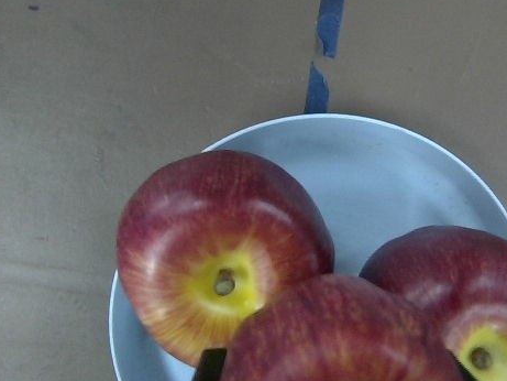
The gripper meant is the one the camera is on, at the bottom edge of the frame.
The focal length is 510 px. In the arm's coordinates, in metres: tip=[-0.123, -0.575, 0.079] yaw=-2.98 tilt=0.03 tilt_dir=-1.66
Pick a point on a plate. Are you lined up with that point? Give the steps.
Plate: at (381, 182)
Going straight down, the gripper lands at: (315, 302)
Gap right in the picture ~ 0.030 m
Gap up in the picture ~ 0.057 m
Picture right, in the arm's axes = (cos(yaw), sin(yaw)) = (cos(-2.98), sin(-2.98)) = (-0.987, -0.161)
Picture up, in the arm's axes = (-sin(yaw), cos(yaw)) = (0.161, -0.987)
Move = gap right * picture right + gap up * picture up = 0.030 * (-0.987, -0.161) + 0.057 * (0.161, -0.987) = (-0.020, -0.061) m
Goal = tip + move = (-0.123, -0.575) + (-0.020, -0.061) = (-0.143, -0.636) m
Distance to move = sqrt((-0.020)**2 + (-0.061)**2) = 0.064 m
Lined up (within 0.02 m)? 0.064 >= 0.02, so no
